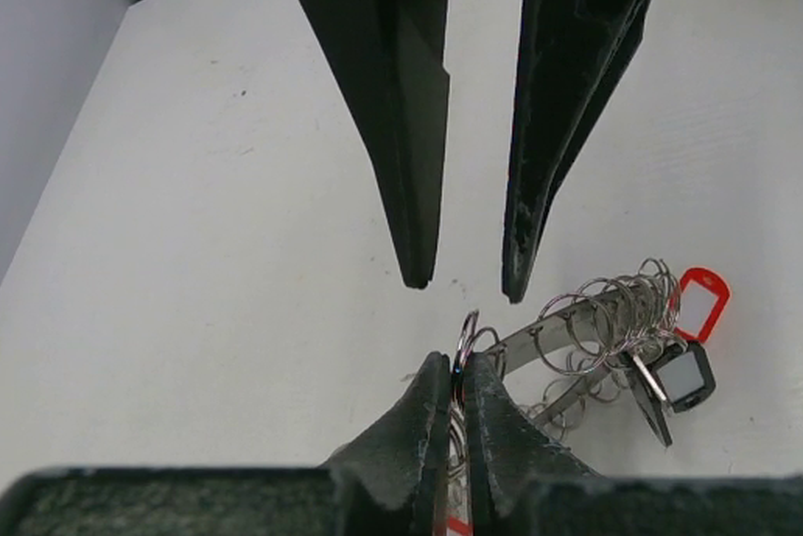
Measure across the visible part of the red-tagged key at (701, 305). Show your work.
Actual span ≈ 1.9 cm
Edges: (681, 296), (720, 315)
Span in pixels = √((720 - 681)² + (315 - 296)²) = 43 px
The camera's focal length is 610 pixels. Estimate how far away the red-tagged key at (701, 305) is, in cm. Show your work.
Depth = focal length × actual span / span in pixels = 610 × 1.9 / 43 = 27.0 cm
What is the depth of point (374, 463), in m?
0.08
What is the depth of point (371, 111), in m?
0.12
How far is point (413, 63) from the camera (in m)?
0.13
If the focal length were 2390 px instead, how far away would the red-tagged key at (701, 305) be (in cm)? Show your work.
Depth = focal length × actual span / span in pixels = 2390 × 1.9 / 43 = 105.6 cm
